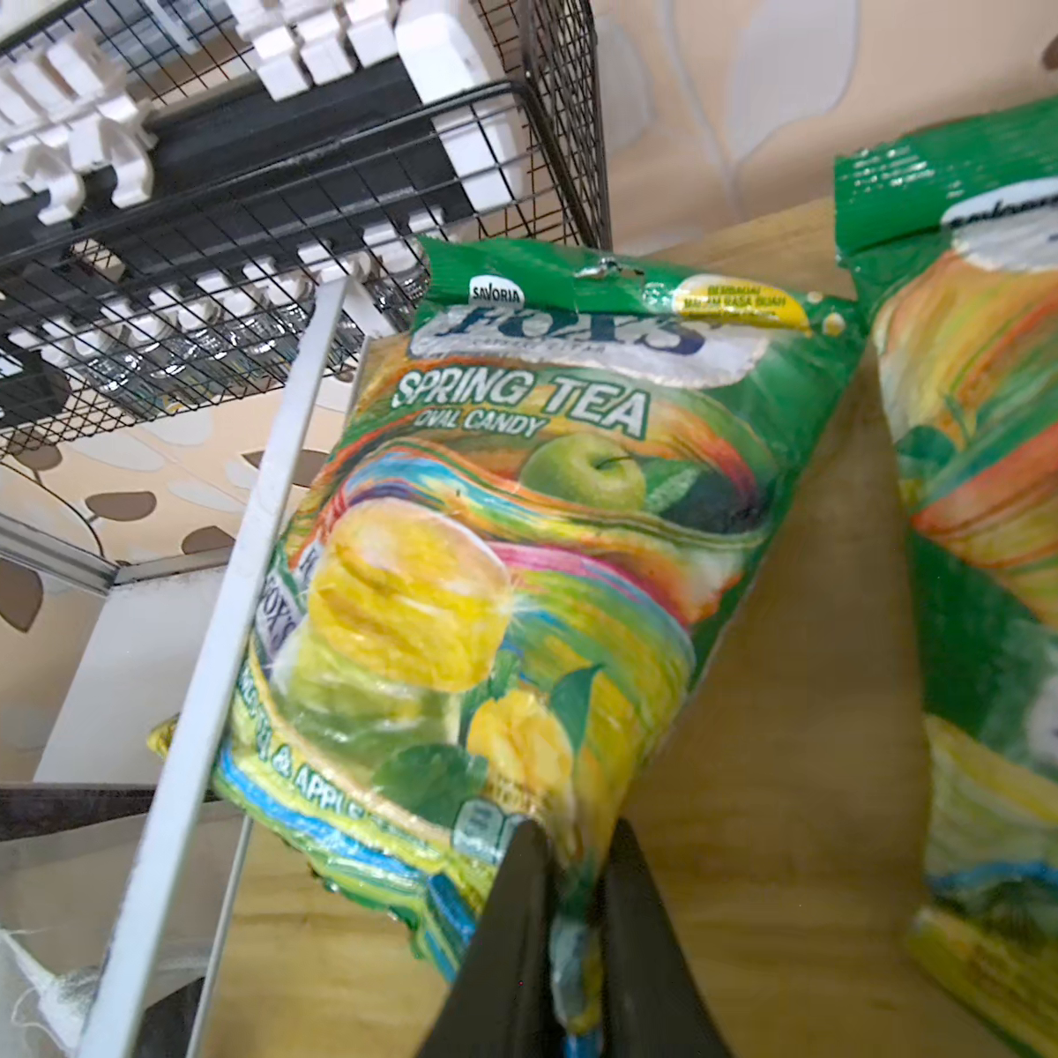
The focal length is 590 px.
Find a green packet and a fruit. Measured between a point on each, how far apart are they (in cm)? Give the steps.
Green packet: pixel (532, 526), depth ≈ 9.9 cm
Fruit: pixel (579, 468), depth ≈ 10.3 cm
Offset in the image plane ≈ 1.2 cm
Depth offset = 10.3 − 9.9 = 0.4 cm
Straight-line distance = √(offset in the image plane² + depth offset²) = √(1.2² + 0.4²) = 1.3 cm
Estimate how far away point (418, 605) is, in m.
0.101
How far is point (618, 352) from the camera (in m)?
0.121
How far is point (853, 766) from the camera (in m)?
0.103
